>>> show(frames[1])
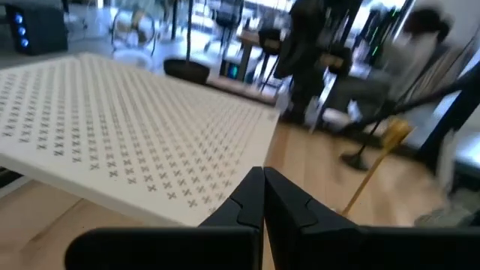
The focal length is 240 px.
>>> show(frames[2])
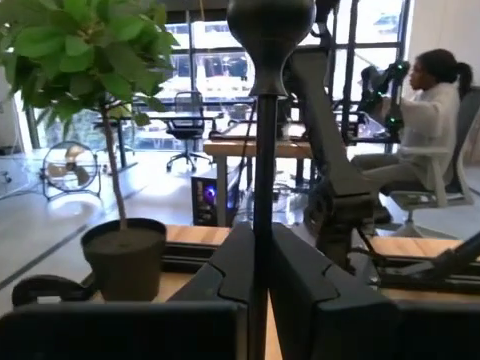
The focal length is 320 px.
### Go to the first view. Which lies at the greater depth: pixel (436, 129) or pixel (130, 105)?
Pixel (436, 129).

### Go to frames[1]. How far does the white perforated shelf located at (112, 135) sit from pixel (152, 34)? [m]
About 4.14 metres.

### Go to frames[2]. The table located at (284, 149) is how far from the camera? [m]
About 1.56 metres.

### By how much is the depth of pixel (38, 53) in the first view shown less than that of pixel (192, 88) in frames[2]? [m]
1.74 metres.

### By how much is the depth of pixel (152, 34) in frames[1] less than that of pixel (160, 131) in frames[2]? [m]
1.15 metres.

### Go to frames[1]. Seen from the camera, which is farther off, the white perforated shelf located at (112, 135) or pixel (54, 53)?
Pixel (54, 53).

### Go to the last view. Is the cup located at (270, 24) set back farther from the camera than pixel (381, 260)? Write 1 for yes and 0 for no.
0

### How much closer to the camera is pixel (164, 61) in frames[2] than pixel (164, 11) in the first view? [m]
3.74 metres.

